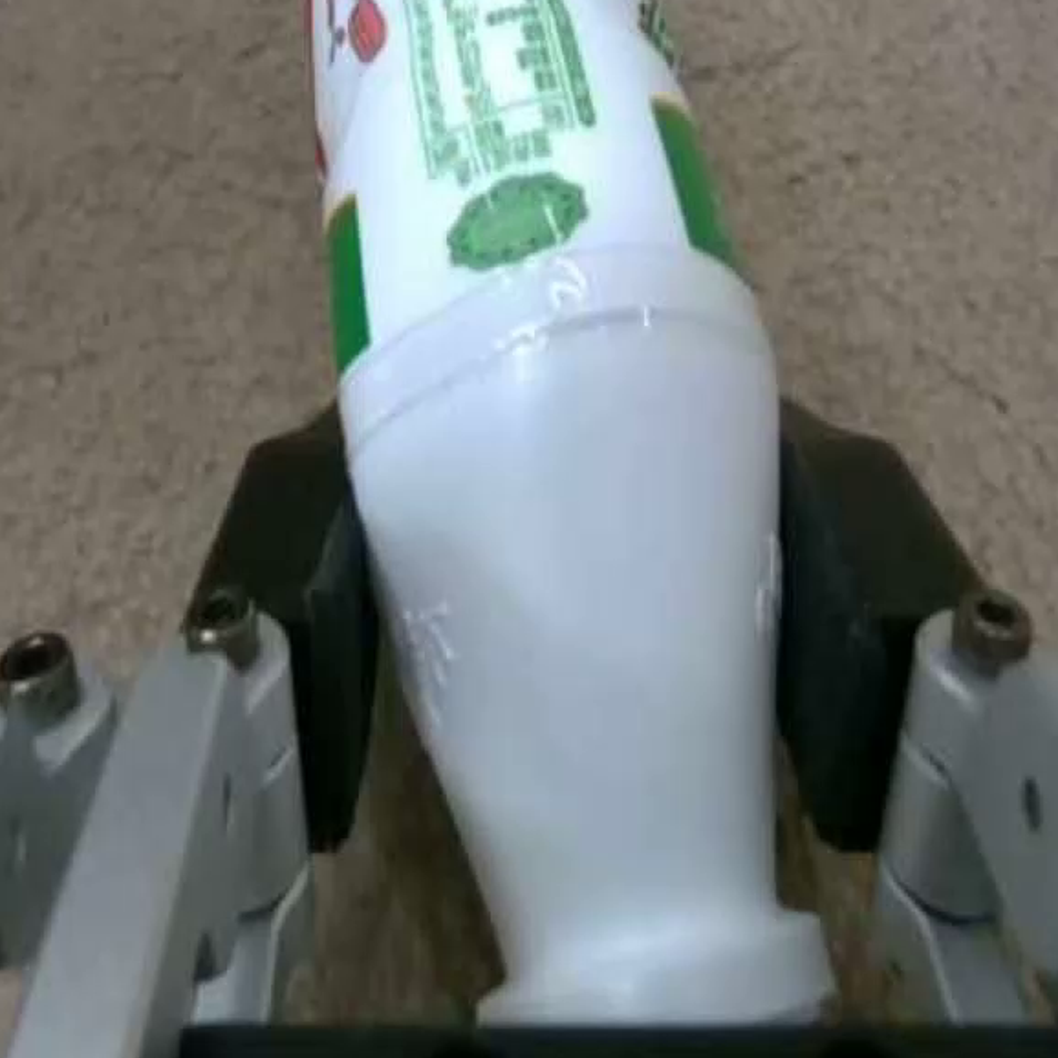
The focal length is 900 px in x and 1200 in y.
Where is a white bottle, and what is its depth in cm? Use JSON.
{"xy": [561, 381], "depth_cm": 9.0}
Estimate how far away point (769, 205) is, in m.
0.163
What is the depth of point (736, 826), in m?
0.088
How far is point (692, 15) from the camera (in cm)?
18.1
